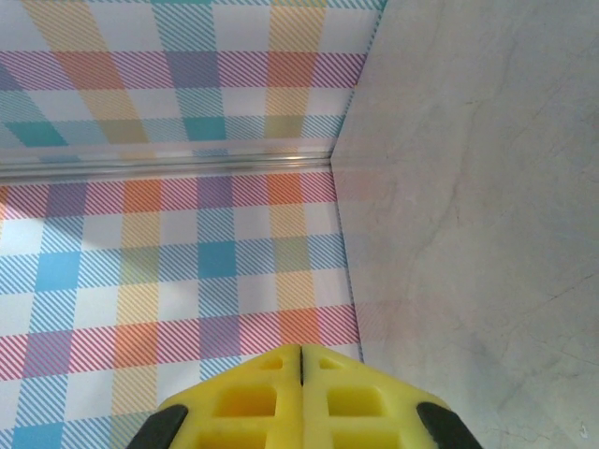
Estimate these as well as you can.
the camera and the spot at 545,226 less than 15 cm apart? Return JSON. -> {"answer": false}
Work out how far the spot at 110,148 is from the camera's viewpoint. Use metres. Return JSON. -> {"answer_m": 0.845}
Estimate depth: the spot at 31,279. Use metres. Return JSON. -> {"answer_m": 0.801}
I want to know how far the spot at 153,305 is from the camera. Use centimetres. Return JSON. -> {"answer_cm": 80.9}
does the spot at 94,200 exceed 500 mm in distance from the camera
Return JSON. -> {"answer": true}
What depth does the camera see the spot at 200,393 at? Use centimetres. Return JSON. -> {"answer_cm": 6.7}
